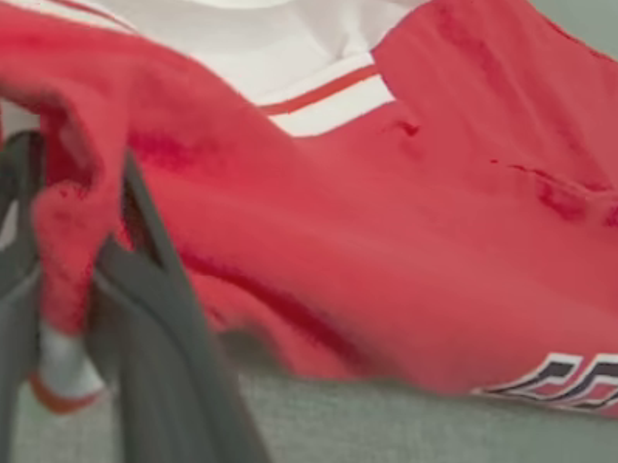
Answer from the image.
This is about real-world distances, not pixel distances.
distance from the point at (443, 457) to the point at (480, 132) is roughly 121 mm
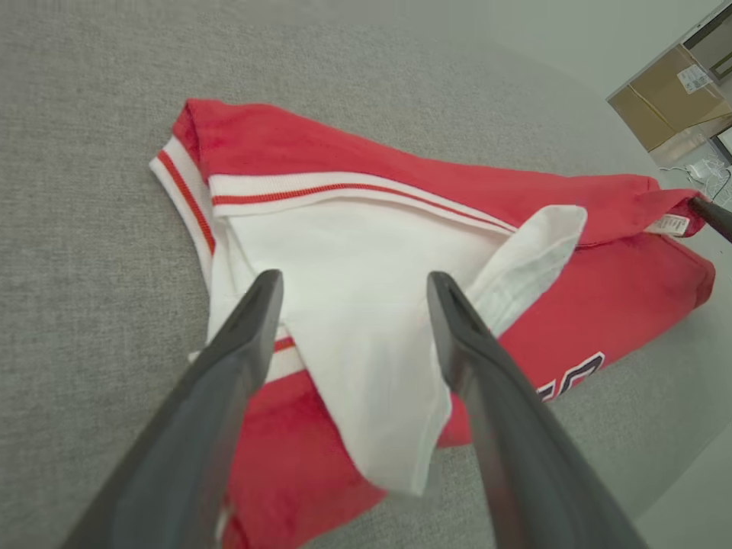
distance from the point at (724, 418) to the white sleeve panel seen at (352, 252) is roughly 416 mm
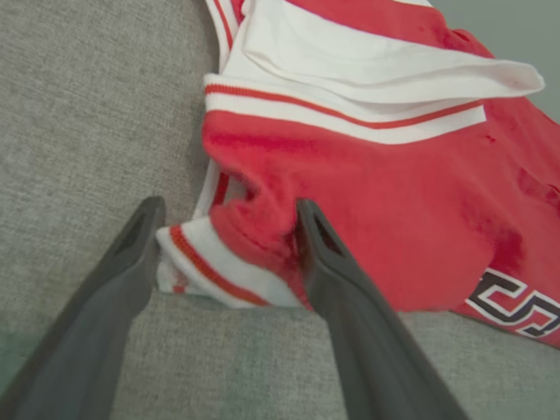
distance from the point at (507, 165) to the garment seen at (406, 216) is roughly 118 mm
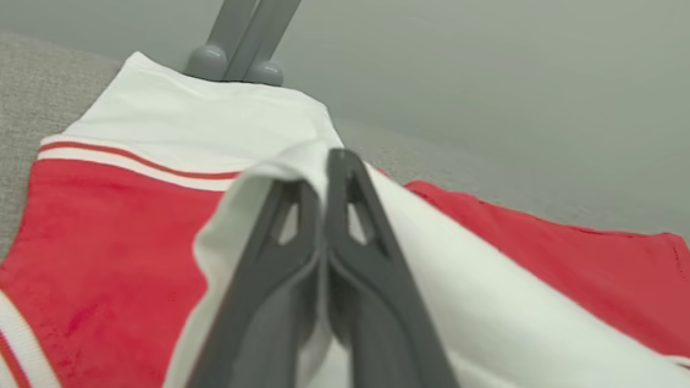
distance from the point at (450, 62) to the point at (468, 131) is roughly 117 mm
